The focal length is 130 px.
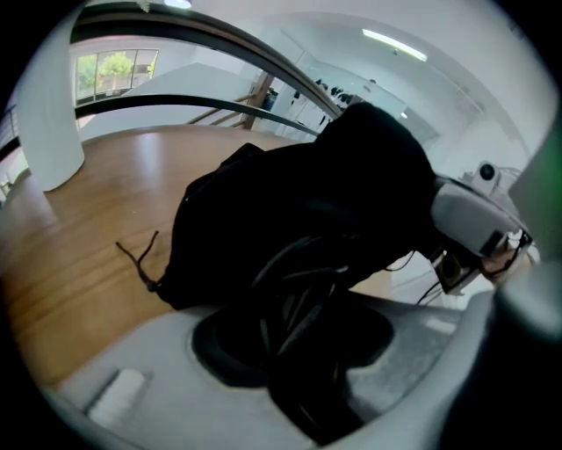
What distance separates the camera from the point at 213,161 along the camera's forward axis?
0.217m

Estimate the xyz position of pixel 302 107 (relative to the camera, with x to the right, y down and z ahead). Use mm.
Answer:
(400, -2894, 2658)

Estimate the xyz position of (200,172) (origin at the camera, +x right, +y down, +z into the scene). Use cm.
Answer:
(-13.8, -8.3, 18.5)

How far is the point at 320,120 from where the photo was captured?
2.730m

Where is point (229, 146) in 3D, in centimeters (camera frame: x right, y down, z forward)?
(-13.5, -18.5, 27.5)

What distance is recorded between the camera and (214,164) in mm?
212

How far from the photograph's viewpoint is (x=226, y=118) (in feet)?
4.943

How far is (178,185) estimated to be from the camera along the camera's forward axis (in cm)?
15.0

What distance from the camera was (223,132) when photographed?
30.6 centimetres

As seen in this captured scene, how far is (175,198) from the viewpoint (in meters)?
0.138

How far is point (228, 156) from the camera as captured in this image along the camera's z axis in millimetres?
248

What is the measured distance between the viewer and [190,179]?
0.167m
